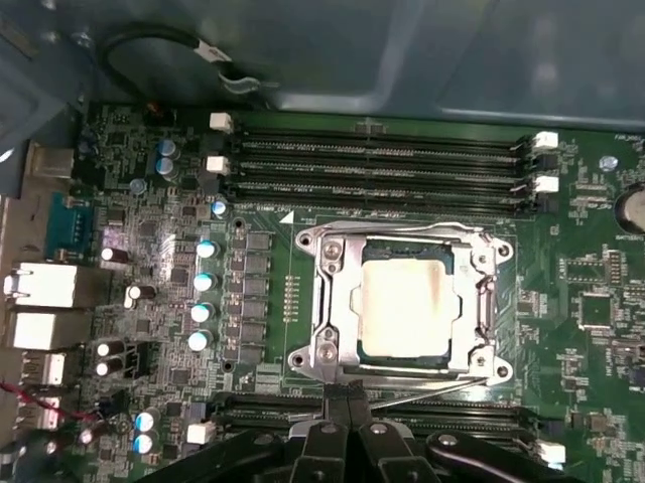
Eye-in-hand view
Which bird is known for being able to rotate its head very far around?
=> The owl
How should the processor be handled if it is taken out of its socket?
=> Release the metal retention frame first, then lift the chip gently by its edges.
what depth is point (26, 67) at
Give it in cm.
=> 12.5 centimetres
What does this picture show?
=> It shows a green computer motherboard inside a metal case, seen from above, with a dark gripper at the bottom edge.
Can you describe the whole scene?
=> A green circuit board lies in a metal case, with a processor held in a silvery frame near the middle. Long dark memory slots run above and below it, and metal ports and small round components are on the left. Dark gripper parts reach in from the bottom.
